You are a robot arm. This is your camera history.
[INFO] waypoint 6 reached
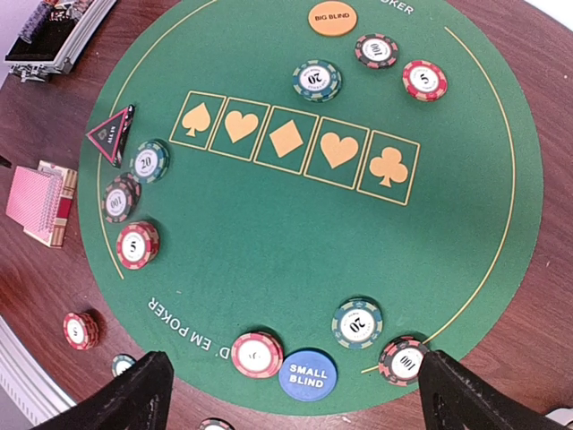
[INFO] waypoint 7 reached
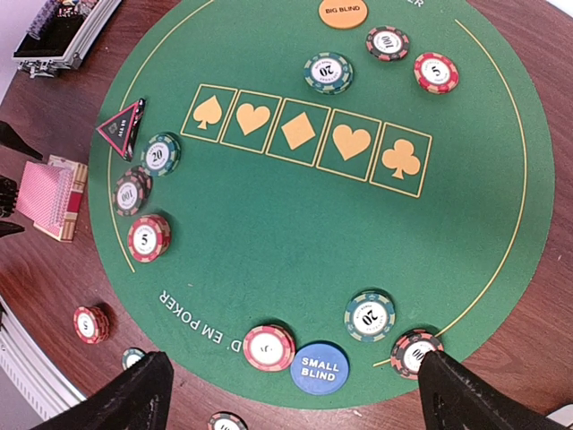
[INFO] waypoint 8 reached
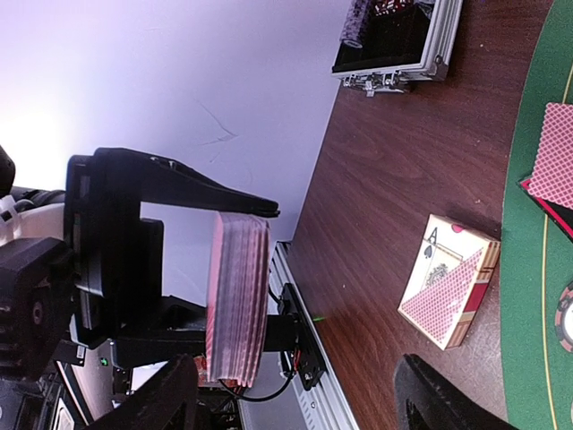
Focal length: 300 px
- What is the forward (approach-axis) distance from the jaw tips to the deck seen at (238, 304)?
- 0.6 in
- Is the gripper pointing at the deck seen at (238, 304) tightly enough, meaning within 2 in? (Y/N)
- Y
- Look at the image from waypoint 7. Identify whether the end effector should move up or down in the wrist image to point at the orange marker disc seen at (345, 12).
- Up
